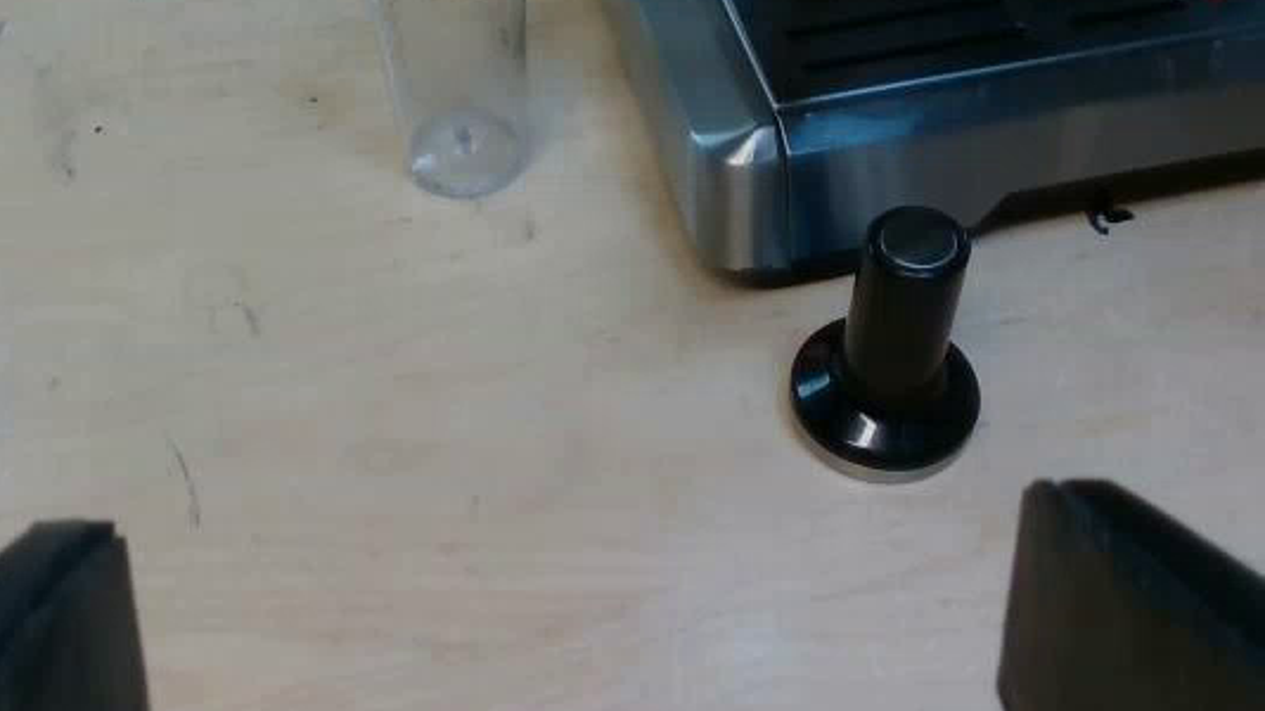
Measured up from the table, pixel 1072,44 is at 5.7 centimetres.
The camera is 32.5 centimetres above the table.
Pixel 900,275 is 6.8 centimetres above the table.
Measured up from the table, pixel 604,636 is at 0.0 centimetres.
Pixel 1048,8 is 5.7 centimetres above the table.
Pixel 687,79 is 5.2 centimetres above the table.
